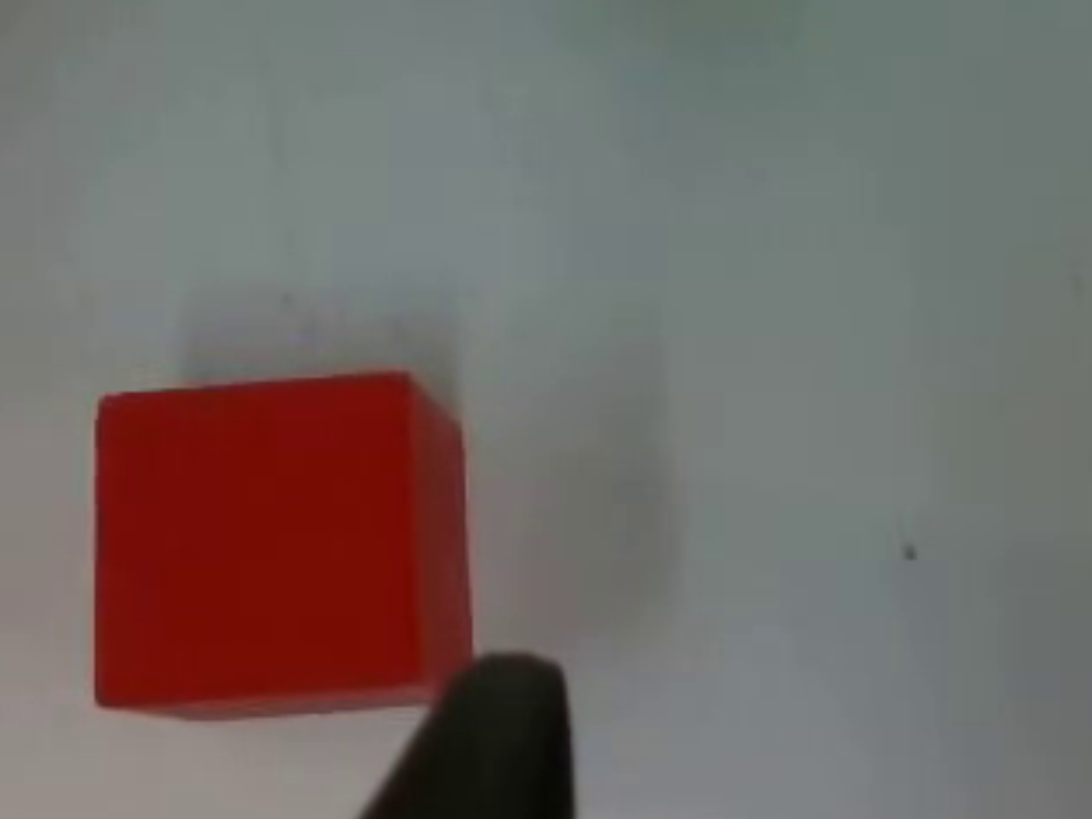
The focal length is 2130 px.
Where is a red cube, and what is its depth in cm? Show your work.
Pixel: (274, 519)
Edge pixels: (96, 554), (463, 537)
Apparent size = sqrt((463 - 96)^2 + (554 - 537)^2) = 367 px
Physical size: about 5.8 cm
Distance = focal length * physical size / apparent size = 2130 * 5.8 / 367 = 33.7 cm
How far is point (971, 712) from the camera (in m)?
0.351
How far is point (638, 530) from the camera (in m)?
0.364
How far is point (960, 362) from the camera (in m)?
0.368
